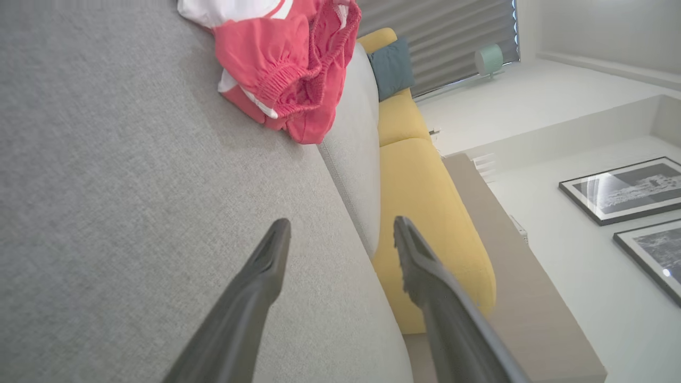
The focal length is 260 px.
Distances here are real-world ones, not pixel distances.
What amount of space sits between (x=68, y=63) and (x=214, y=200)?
0.107 metres

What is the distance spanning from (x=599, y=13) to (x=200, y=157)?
348.8 cm

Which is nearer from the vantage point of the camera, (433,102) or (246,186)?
(246,186)

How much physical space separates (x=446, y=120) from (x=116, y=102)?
2.718 metres

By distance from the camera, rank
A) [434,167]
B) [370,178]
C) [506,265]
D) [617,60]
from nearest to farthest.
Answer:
[370,178]
[506,265]
[434,167]
[617,60]

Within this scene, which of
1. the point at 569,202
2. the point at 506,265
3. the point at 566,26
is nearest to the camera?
the point at 506,265

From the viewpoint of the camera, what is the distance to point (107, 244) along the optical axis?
0.126m

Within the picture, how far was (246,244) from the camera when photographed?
0.210 m

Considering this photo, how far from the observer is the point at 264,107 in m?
0.218

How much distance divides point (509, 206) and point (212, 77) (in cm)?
189.9

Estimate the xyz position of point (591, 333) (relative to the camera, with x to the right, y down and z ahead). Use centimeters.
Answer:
(97.4, 50.7, 95.1)

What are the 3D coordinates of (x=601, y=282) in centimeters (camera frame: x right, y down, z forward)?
(115.4, 35.4, 109.0)

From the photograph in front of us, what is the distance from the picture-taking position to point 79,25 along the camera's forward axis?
133 millimetres

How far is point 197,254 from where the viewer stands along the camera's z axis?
0.554 feet

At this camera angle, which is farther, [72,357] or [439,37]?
[439,37]

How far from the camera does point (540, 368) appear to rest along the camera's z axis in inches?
29.01

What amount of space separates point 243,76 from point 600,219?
1829 mm

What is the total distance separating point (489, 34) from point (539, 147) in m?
2.121

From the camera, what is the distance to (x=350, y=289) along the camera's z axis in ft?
1.258

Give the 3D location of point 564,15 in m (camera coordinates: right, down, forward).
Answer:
(2.339, -1.956, 2.543)

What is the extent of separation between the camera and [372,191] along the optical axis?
84.9cm

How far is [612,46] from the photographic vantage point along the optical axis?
6.902 feet
